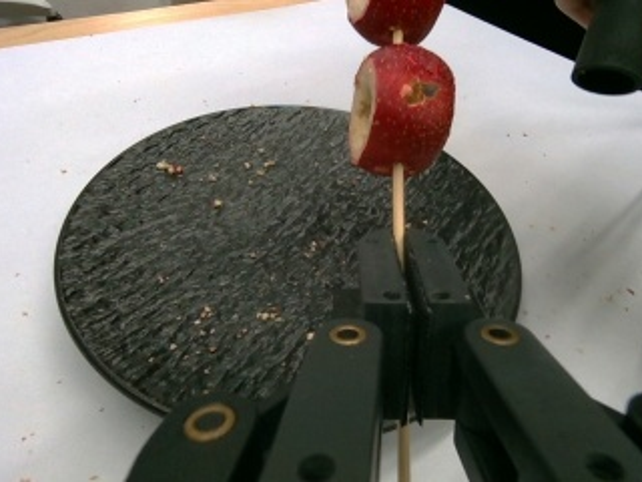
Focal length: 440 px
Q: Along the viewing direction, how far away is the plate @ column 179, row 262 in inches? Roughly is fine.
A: 8 inches
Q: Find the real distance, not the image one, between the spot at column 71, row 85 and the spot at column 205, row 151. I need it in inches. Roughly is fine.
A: 6 inches
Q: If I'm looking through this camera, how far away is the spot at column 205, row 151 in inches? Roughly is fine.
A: 10 inches
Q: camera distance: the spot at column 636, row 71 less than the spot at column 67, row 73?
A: yes
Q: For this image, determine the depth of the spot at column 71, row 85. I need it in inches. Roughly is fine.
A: 13 inches
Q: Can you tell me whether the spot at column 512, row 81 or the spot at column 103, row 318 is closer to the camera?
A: the spot at column 103, row 318
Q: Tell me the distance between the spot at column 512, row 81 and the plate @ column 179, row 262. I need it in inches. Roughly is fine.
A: 14 inches
